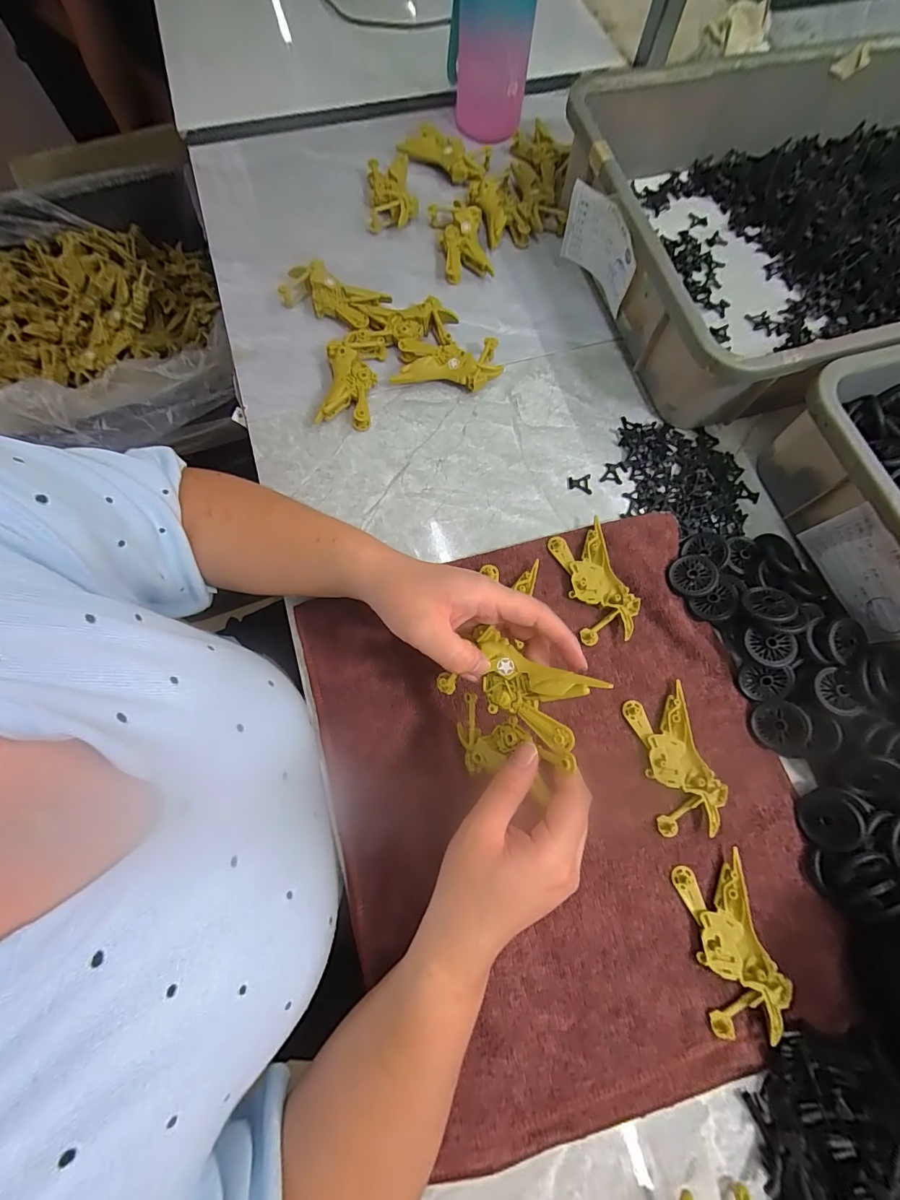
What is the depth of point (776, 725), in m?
0.336
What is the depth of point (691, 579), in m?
0.376
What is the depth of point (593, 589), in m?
0.371
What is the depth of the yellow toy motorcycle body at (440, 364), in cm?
43.3
